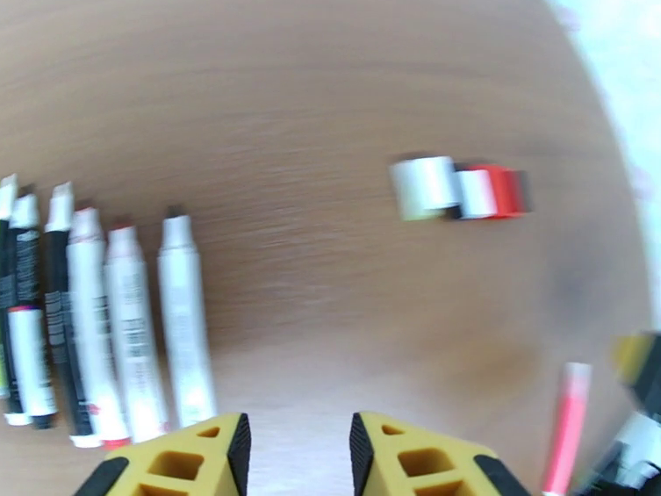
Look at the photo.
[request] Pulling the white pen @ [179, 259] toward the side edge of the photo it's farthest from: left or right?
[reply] Right
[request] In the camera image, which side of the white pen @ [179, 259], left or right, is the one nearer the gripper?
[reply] Right
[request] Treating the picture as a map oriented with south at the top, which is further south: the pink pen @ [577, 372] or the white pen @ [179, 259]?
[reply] The white pen
